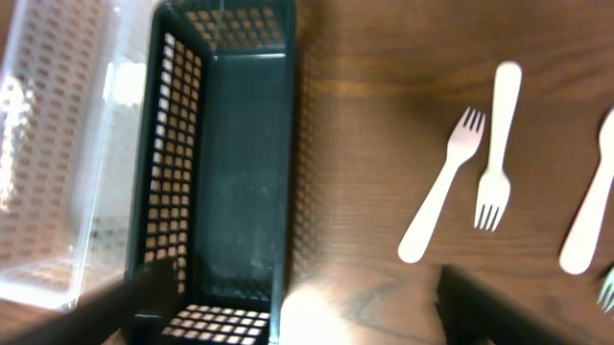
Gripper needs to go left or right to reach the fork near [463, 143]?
right
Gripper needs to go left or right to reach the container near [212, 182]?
left
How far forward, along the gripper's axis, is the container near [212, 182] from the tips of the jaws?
~22.5 cm
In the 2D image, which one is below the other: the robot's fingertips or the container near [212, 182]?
the robot's fingertips
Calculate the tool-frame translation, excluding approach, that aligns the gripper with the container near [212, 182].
left by 9.9 cm, down by 7.8 cm
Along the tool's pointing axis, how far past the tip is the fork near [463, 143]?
~20.5 cm
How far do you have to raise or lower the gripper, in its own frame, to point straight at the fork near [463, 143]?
down by 2.6 cm
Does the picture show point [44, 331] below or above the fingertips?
below
